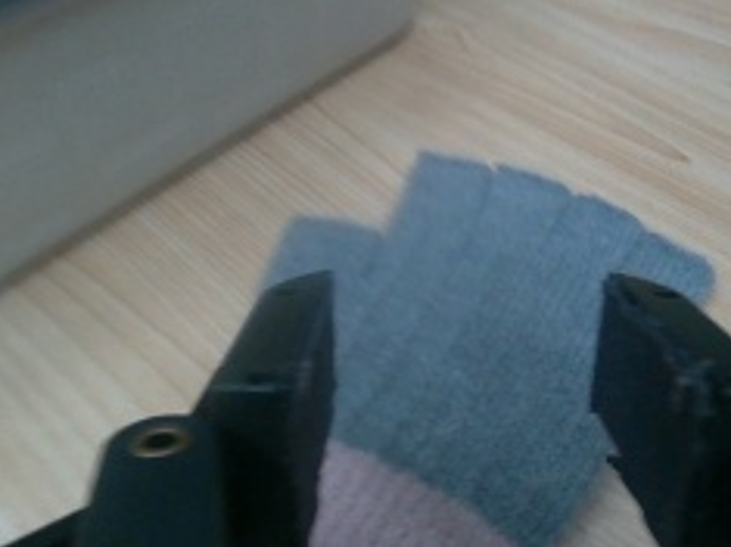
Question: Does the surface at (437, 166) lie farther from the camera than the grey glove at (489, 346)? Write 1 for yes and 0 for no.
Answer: 1

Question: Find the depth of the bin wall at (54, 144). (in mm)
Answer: 179 millimetres

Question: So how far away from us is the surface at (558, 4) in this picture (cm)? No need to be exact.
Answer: 28 centimetres

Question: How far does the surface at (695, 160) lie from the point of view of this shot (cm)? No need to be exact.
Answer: 22 centimetres

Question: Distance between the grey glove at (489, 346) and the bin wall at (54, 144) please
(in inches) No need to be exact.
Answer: 5 inches

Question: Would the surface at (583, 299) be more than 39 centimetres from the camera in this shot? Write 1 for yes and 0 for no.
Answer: 0

